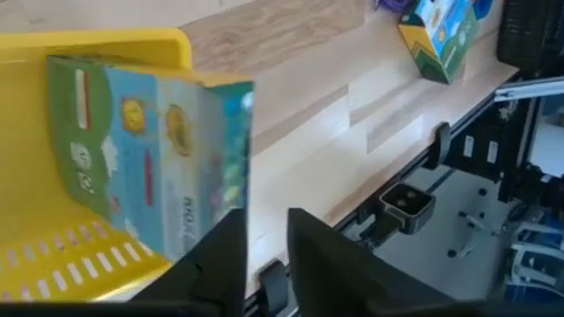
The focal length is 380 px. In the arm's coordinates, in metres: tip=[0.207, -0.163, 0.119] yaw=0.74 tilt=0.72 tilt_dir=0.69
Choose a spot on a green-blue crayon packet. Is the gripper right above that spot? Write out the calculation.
Green-blue crayon packet: pixel (156, 159)
Where the gripper would land: (95, 126)
Offset right in the picture ≈ -0.010 m, ignoring height (the point only appears right of the landing spot because of the viewpoint)
Offset up in the picture ≈ 0.009 m, ignoring height (the point only appears below the landing spot because of the viewpoint)
Picture right, in the arm's axes = (cos(yaw), sin(yaw)) = (cos(0.74), sin(0.74)) = (0.738, 0.674)
Picture up, in the arm's axes = (-sin(yaw), cos(yaw)) = (-0.674, 0.738)
Move = offset right × picture right + offset up × picture up = -0.010 × (0.738, 0.674) + 0.009 × (-0.674, 0.738) = (-0.013, 0.000) m
Goal = tip + move = (0.207, -0.163) + (-0.013, 0.000) = (0.194, -0.163) m
Distance to move = √((-0.013)² + 0.000²) = 0.013 m
Lined up (within 0.02 m)? 0.013 < 0.02, so yes
